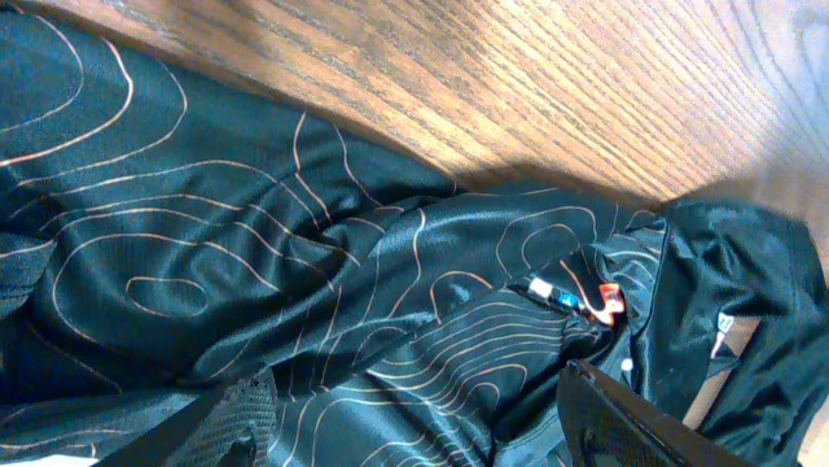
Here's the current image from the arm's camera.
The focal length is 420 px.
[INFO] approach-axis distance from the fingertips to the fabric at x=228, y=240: 0.075 m
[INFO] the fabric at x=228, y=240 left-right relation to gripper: left
